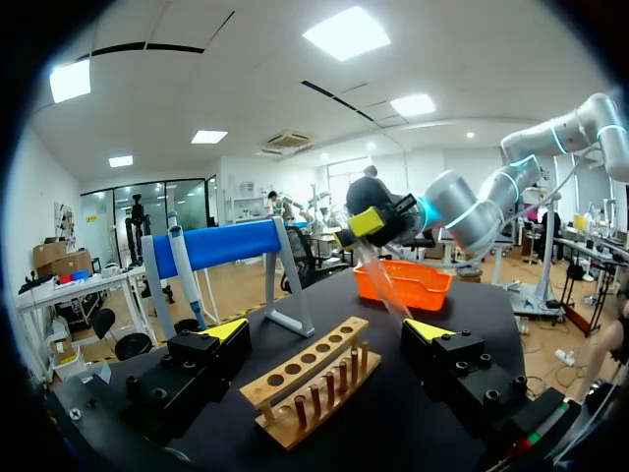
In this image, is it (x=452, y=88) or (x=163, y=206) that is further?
(x=163, y=206)

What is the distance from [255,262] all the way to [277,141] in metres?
2.652

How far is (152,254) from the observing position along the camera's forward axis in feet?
0.789

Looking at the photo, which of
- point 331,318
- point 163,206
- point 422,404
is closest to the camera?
point 422,404

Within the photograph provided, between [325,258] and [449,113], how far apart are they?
10.559 feet

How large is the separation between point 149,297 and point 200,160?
3.484m

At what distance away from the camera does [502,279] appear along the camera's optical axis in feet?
6.835

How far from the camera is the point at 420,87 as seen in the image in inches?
75.66

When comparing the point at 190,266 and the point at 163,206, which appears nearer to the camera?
the point at 190,266

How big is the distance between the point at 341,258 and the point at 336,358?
2.629m

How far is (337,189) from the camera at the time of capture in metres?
5.813

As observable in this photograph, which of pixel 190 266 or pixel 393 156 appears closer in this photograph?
pixel 190 266

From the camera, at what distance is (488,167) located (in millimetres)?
3419

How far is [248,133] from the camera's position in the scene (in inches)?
130.55

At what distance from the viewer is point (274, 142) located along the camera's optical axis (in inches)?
155.48

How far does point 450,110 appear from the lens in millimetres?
2406

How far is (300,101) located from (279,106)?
0.324 meters

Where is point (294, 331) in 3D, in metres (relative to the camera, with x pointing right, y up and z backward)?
(-0.074, -0.208, -0.475)

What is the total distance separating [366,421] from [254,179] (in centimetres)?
526.9

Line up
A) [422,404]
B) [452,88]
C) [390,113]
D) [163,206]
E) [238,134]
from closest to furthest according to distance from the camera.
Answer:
[422,404], [452,88], [390,113], [238,134], [163,206]

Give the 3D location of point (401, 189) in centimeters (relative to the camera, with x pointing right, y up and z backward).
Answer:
(193.3, 144.1, -489.3)

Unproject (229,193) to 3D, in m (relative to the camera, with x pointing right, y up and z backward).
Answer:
(-2.222, 1.239, -4.399)

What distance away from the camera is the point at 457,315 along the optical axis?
0.456 meters
